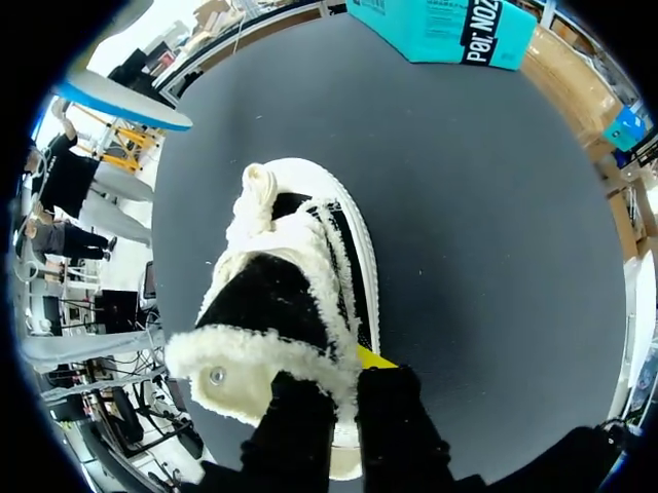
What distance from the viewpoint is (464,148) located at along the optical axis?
0.172 metres

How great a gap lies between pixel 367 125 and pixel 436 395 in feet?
0.886

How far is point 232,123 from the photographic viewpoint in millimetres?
231

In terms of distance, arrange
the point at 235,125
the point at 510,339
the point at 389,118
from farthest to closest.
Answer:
the point at 235,125, the point at 389,118, the point at 510,339

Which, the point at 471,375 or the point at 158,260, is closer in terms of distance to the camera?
the point at 471,375

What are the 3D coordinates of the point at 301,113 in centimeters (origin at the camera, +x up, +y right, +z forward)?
(17.7, -4.8, 21.0)

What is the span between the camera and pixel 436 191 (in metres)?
0.173

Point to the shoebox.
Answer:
[442, 31]

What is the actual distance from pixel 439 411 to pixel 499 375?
0.215ft

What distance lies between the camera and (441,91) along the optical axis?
183mm

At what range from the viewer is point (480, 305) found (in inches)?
6.10

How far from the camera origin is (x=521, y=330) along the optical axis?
143 mm

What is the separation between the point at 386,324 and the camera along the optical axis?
0.168m

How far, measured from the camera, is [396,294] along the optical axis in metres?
0.169

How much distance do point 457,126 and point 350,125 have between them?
117 mm

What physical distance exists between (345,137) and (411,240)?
0.124 metres

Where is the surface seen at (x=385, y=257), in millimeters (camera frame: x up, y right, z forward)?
(4, 35, 175)

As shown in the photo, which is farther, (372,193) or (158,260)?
(158,260)
